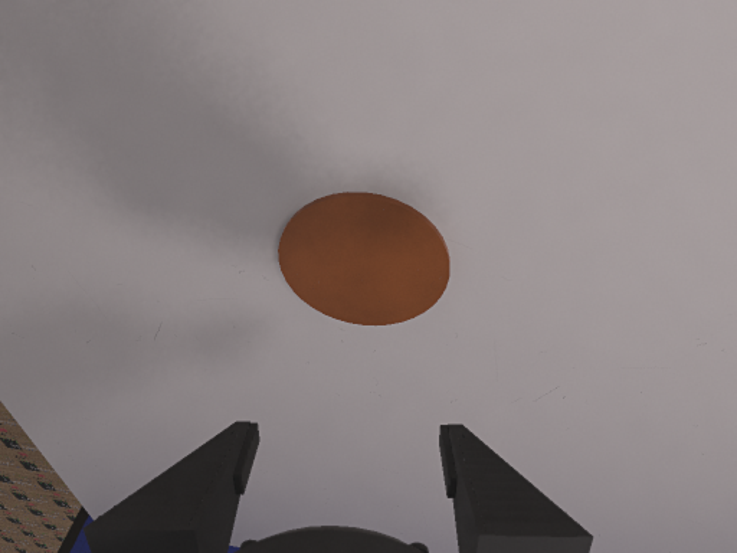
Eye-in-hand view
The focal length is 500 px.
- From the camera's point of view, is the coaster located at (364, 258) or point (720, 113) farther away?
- The coaster located at (364, 258)
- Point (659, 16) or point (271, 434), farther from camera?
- Point (271, 434)
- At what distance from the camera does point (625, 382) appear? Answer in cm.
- Roughly 30.7 cm
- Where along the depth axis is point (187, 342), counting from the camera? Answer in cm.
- Roughly 33.7 cm
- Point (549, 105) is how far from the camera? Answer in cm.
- Roughly 19.6 cm
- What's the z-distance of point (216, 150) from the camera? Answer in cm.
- Roughly 23.0 cm
